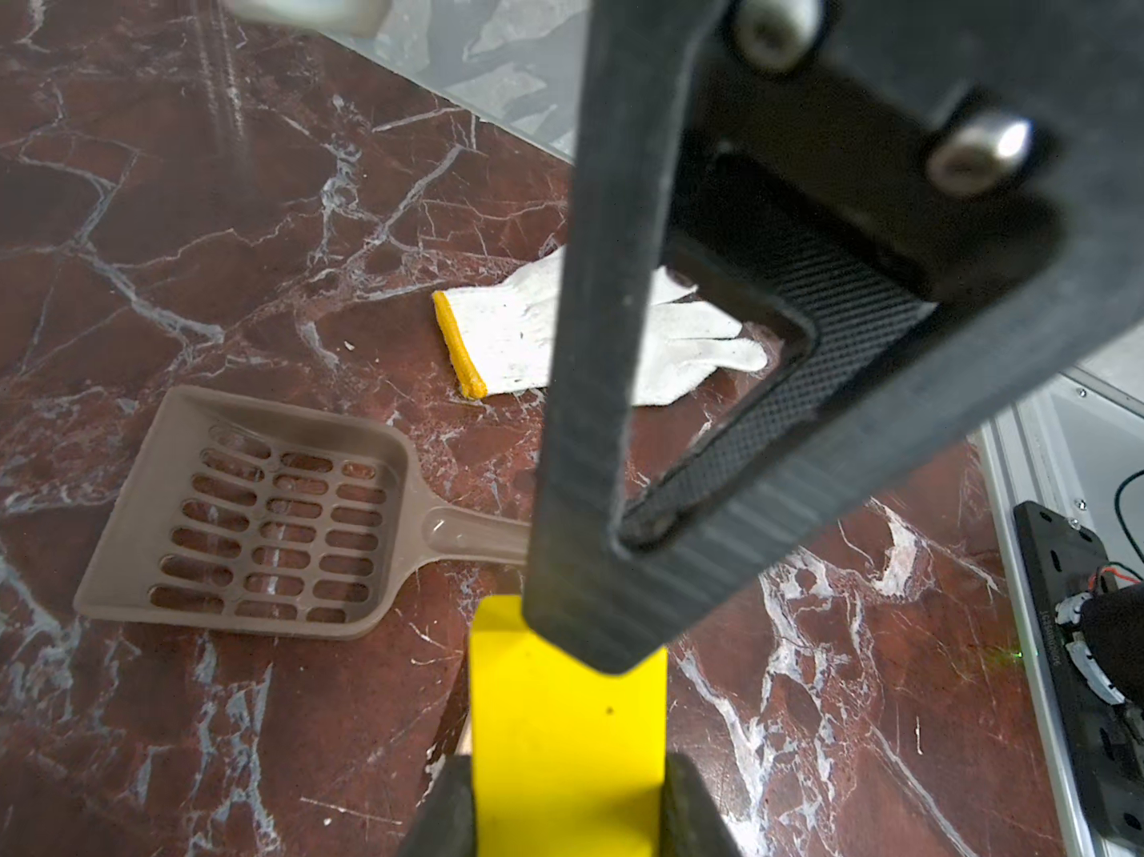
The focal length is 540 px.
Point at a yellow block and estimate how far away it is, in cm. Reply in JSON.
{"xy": [566, 725], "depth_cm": 8.2}
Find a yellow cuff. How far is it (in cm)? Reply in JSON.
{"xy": [470, 382], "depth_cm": 28.1}
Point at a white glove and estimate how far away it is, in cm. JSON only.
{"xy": [496, 322], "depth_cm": 30.7}
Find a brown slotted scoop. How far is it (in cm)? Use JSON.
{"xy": [278, 518], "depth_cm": 22.6}
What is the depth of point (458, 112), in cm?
41.4
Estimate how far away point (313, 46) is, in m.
0.395
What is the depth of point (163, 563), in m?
0.197
